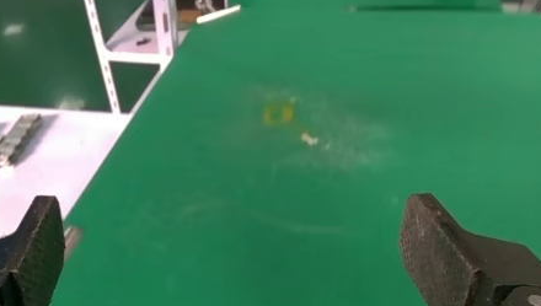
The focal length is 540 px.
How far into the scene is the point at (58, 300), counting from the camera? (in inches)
15.4 inches
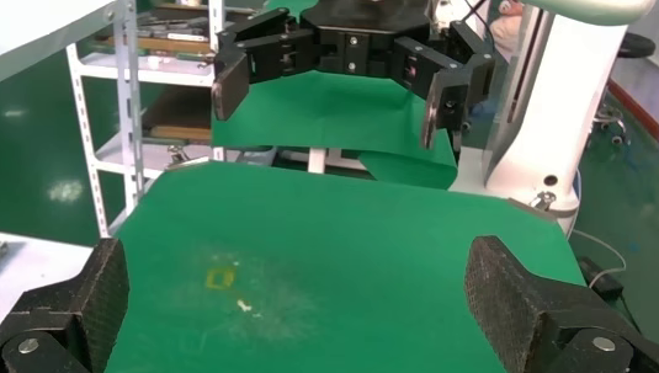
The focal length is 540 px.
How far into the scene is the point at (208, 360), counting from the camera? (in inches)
20.6 inches
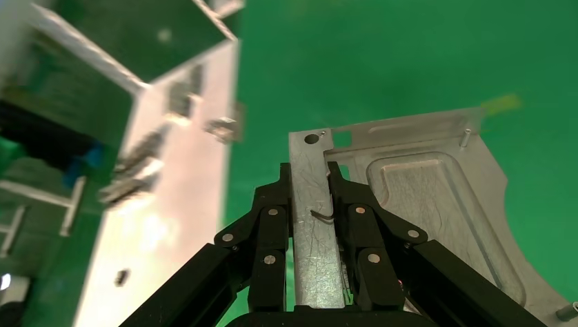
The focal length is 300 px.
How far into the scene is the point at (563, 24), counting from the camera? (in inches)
12.3 inches
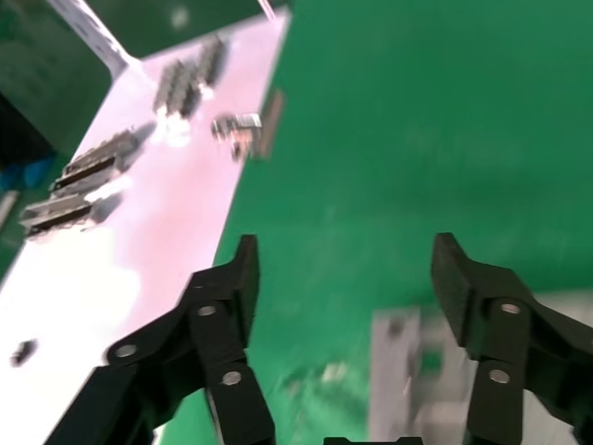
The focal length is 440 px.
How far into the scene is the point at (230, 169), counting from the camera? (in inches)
22.8 inches
